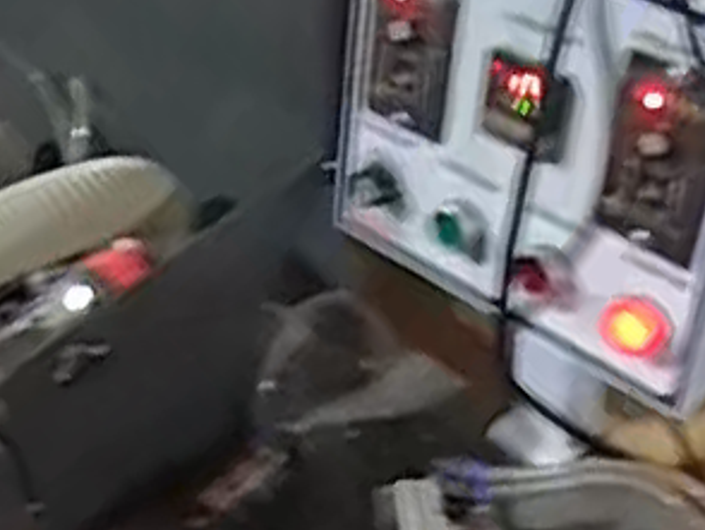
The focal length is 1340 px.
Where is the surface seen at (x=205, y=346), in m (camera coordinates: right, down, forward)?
(-0.098, 0.054, 0.884)

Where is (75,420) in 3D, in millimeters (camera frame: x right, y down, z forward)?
(-180, 101, 867)

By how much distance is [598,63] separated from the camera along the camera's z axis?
635mm

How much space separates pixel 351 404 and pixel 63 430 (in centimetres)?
19.4

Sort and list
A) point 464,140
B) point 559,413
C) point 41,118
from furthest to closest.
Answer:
point 41,118, point 559,413, point 464,140

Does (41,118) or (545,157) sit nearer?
(545,157)

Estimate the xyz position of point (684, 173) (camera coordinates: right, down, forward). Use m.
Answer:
(0.155, -0.043, 0.630)

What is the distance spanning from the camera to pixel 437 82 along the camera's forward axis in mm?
722

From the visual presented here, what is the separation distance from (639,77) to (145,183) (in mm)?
368

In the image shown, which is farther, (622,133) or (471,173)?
(471,173)

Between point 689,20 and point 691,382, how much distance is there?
216 mm

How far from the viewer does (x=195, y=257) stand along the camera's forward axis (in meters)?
0.841

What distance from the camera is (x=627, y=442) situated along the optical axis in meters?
0.969

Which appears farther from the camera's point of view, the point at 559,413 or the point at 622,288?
the point at 559,413

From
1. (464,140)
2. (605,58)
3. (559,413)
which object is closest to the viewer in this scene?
(605,58)

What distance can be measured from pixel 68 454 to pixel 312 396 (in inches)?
6.59

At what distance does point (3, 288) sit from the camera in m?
0.850

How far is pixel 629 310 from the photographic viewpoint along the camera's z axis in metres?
0.679

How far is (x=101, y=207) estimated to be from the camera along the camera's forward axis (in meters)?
0.859

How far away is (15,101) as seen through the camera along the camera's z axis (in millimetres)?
1068

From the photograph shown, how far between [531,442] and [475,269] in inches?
6.75

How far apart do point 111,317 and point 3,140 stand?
324 mm

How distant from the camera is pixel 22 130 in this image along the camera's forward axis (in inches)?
43.35
